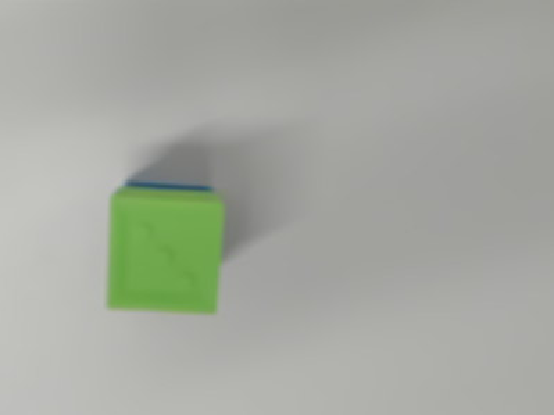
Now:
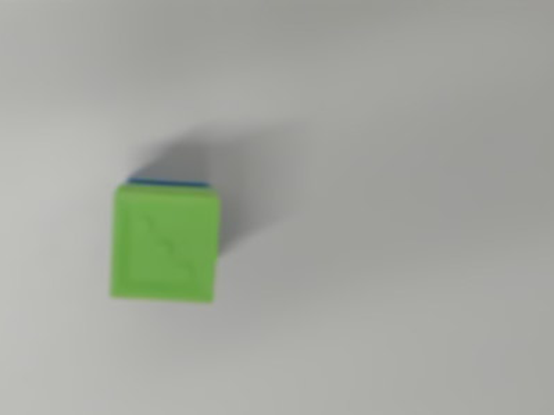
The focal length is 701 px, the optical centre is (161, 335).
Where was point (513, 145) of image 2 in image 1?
[527, 144]
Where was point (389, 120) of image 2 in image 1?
[398, 119]
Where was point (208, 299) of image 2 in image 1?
[211, 308]
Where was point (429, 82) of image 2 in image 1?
[440, 79]
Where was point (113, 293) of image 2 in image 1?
[110, 302]
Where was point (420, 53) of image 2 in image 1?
[430, 49]
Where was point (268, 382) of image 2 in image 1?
[274, 393]
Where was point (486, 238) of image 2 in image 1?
[500, 241]
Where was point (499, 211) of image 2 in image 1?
[513, 214]
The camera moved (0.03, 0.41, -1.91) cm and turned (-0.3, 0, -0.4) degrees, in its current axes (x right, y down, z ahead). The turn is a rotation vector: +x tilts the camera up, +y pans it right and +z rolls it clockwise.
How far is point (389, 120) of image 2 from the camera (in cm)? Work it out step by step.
Same point in image 1: (398, 119)
Lens distortion: small
Without the rotation = (398, 119) rotated by (0.3, 0, 0.4) degrees = (400, 117)
Disparity in x = 400 - 389 = 11 px
Pixels from centre = 400 - 161 = 239 px
Depth = (focal length × move right - pixels from centre × move ahead) / disparity = (701 × 0.03 - 239 × (-1.91)) / 11 = (21.03 - (-456.49)) / 11 = 477.52 / 11 = 43.4 cm
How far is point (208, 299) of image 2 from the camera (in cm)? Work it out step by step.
Same point in image 1: (211, 308)
Lens distortion: small
Without the rotation = (211, 308) rotated by (0.3, 0, 0.4) degrees = (211, 305)
Disparity in y = 305 - 299 = 6 px, too small to triangulate
Depth ≈ 36.4 cm
